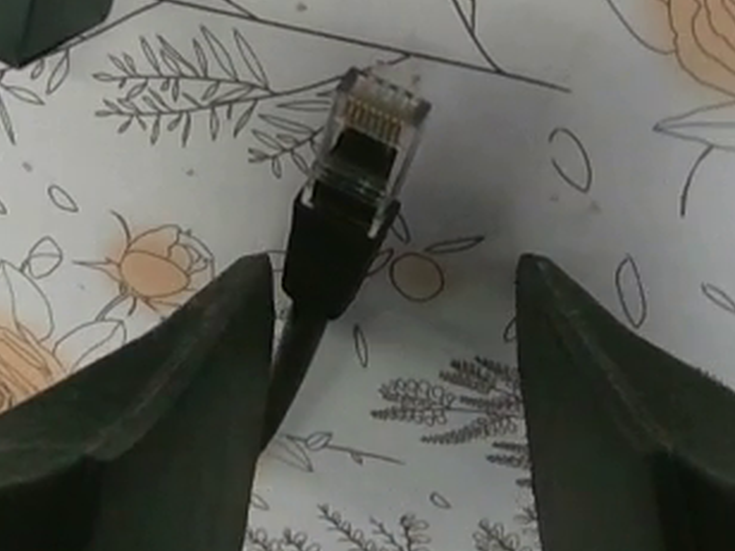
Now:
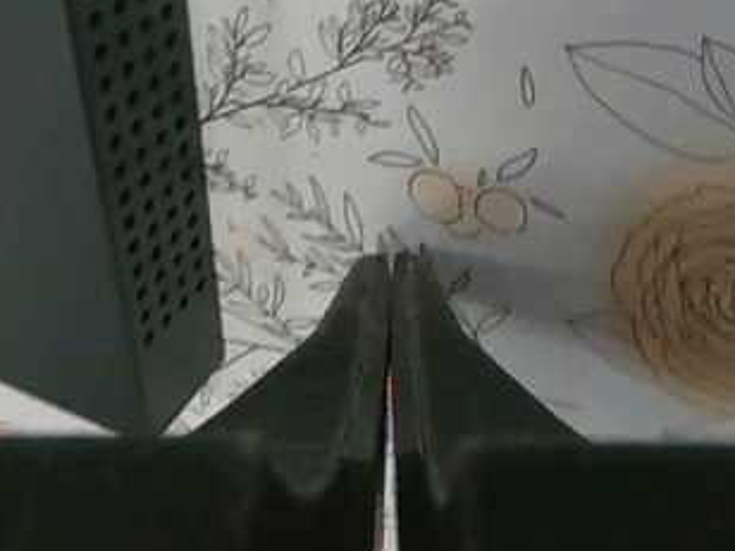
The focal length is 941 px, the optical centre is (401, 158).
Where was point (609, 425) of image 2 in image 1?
[597, 112]
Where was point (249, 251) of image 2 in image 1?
out of view
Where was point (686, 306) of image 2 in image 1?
out of view
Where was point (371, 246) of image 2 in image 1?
out of view
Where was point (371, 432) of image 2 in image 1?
on the gripper
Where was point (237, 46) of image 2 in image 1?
out of view
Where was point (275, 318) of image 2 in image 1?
out of view
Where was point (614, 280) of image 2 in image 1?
out of view
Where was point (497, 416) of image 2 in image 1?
on the gripper
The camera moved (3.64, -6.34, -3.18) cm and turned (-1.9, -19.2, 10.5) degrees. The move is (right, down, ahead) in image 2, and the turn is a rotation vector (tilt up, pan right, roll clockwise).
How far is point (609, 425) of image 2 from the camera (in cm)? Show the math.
Match in image 1: (597, 112)
Lens distortion: small
Corrected for the turn = (597, 112) rotated by (1.9, 19.2, -10.5) degrees = (947, 0)
Disparity in y = 0 - 425 = -425 px
Pixels from centre = 0 - 158 = -158 px
Depth = (focal length * move down - pixels from centre * move ahead) / disparity = (941 * (-6.34) - (-158) * (-3.18)) / (-425) = (-5965.94 - 502.44) / (-425) = -6468.38 / (-425) = 15.2 cm
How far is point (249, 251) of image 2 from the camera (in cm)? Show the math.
Match in image 1: out of view, so can't triangulate
Estimated depth: about 16.9 cm
